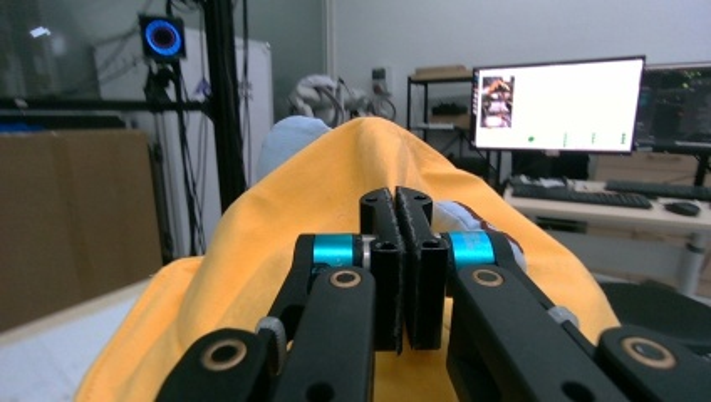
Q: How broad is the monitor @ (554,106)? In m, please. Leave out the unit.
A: 0.35
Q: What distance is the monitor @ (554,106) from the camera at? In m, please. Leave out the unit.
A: 1.49
